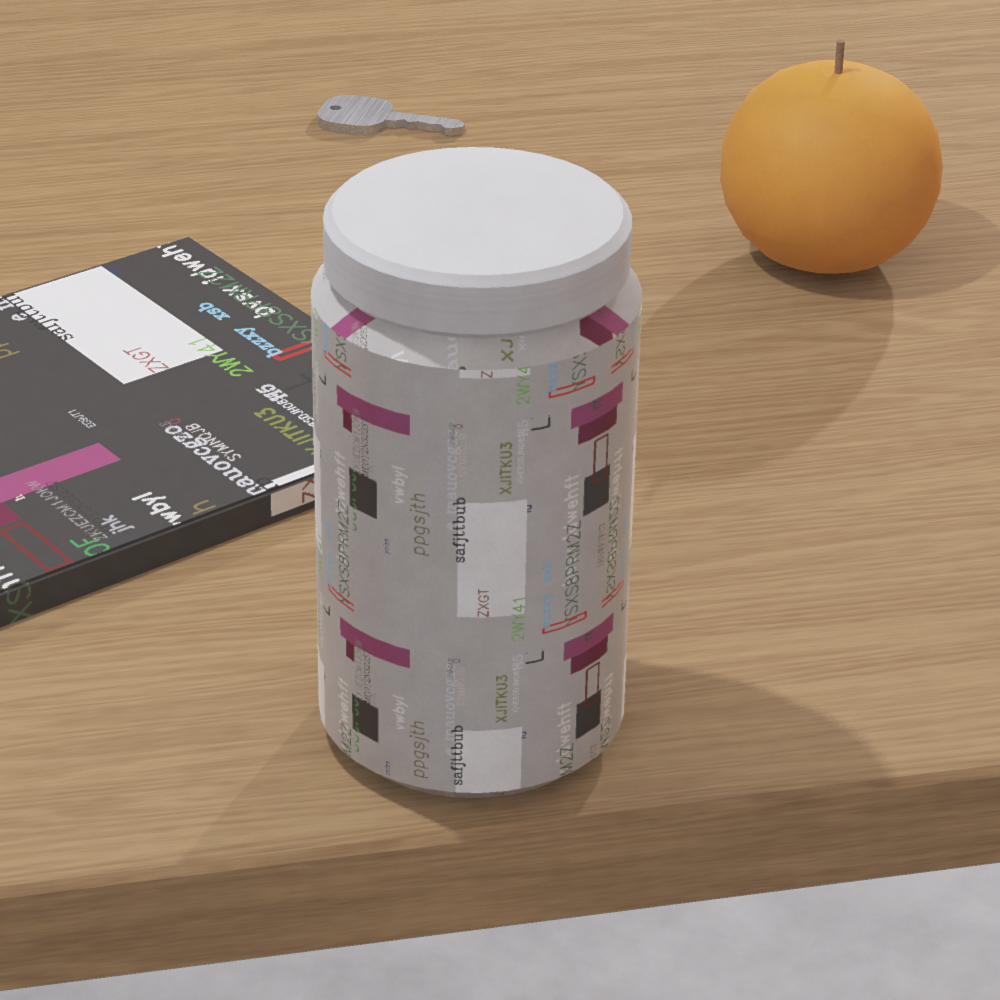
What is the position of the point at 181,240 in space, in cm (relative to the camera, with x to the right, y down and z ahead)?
(-9.7, -7.9, 92.7)

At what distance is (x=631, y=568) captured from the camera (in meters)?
0.792

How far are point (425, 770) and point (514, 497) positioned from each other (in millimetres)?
76

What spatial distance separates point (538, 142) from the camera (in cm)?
101.7

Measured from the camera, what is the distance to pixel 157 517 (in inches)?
31.10

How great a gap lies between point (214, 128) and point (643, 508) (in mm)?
277

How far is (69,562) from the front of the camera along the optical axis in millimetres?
771

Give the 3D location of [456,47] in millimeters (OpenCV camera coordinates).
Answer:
(-16, -162, 1085)

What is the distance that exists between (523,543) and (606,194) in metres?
0.079

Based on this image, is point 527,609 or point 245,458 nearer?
point 527,609

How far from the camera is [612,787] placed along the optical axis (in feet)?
2.330

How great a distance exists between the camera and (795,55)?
1.084 metres

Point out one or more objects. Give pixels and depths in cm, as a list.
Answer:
- jar (474, 467): 65.2 cm

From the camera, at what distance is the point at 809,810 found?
712 mm

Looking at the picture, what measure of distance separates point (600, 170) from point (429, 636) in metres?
0.354

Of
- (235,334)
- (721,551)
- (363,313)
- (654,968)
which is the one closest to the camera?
(363,313)

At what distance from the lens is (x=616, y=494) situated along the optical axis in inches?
26.68

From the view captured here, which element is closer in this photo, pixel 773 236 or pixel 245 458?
pixel 245 458
